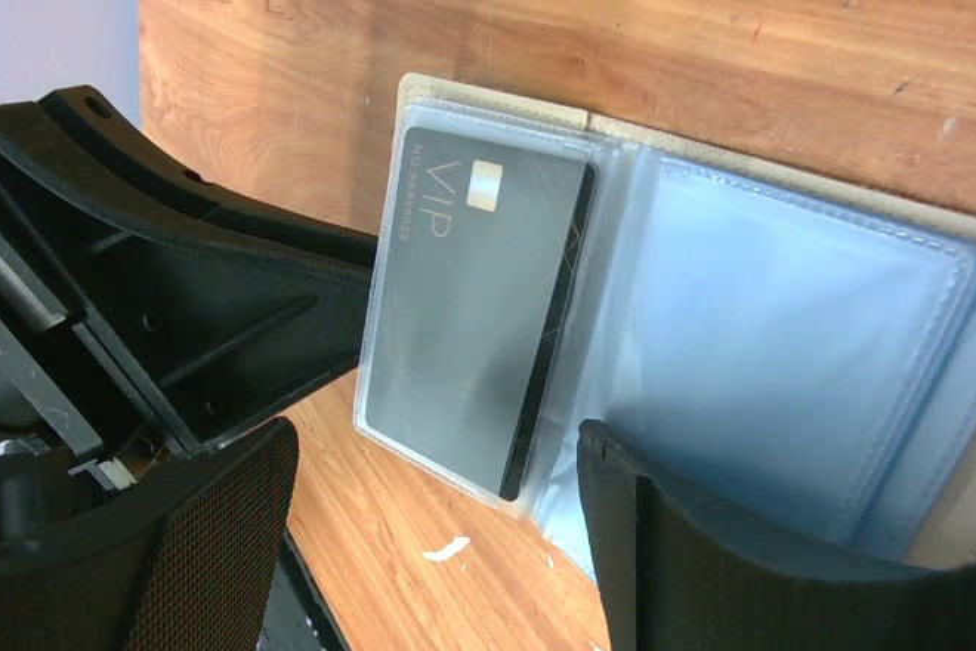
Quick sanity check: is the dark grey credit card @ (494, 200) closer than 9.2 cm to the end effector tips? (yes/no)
yes
